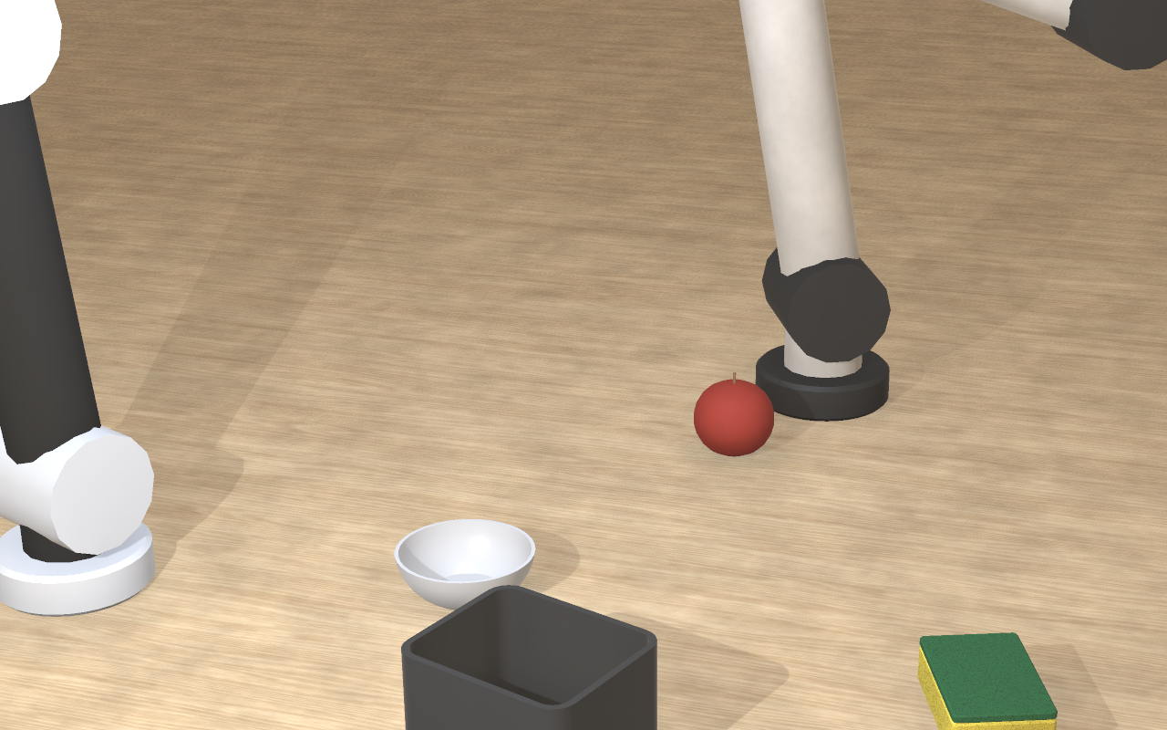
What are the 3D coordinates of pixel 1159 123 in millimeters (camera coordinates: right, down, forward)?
(830, -348, 2851)

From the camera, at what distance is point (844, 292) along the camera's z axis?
1.82 m

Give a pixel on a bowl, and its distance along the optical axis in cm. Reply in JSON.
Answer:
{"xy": [463, 559], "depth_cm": 158.3}

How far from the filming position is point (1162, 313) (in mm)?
2121

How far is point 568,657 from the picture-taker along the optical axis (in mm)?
1364

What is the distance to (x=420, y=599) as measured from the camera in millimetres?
1546

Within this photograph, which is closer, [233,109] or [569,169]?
[569,169]

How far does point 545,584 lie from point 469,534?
0.07m

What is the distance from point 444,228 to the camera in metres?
2.44

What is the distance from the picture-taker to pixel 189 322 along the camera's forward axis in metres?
2.14

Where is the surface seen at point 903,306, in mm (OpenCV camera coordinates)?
(348, -64, 2153)

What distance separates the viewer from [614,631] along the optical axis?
4.363ft

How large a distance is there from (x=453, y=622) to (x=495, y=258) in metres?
1.03

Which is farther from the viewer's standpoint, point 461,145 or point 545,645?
point 461,145

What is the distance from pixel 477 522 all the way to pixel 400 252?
820mm

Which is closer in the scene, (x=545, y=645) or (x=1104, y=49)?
(x=545, y=645)

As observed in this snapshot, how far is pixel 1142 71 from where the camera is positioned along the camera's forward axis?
3.15m

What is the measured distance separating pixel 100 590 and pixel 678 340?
74.2 centimetres
